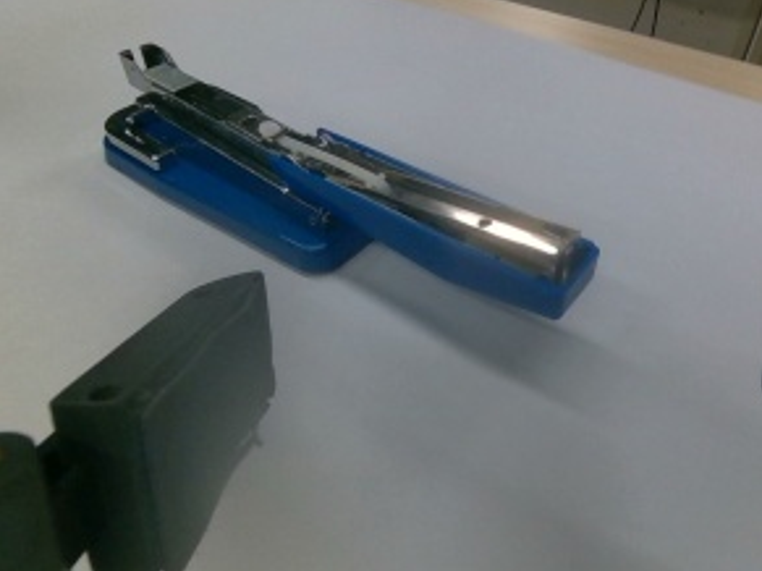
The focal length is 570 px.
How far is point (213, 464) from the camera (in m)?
0.071
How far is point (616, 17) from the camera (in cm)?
137.7
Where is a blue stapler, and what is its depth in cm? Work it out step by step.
Location: (307, 195)
Endpoints: (310, 271), (363, 149)
Size in pixels = sqrt((363 - 310)**2 + (271 - 149)**2) = 133 px
Actual size ~ 4.6 cm
Distance = focal length * actual size / size in pixels = 570 * 4.6 / 133 = 19.7 cm
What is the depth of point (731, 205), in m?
0.233
